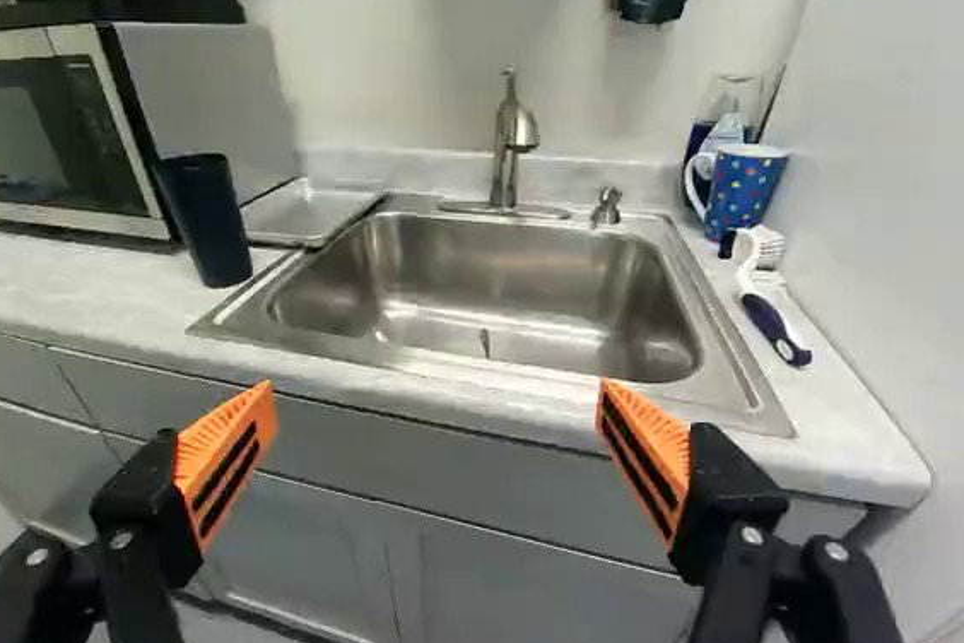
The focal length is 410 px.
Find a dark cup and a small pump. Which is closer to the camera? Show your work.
Dark cup: at (207, 226), depth ≈ 52.3 cm
Small pump: at (605, 207), depth ≈ 75.8 cm
Compare the depths: 52.3 < 75.8
Answer: dark cup
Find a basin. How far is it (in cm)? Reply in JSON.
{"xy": [460, 274], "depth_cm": 84.3}
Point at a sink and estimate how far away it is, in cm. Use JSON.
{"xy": [472, 371], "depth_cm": 41.3}
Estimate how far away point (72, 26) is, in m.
0.503
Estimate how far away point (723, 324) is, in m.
0.478
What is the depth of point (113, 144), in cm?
58.1
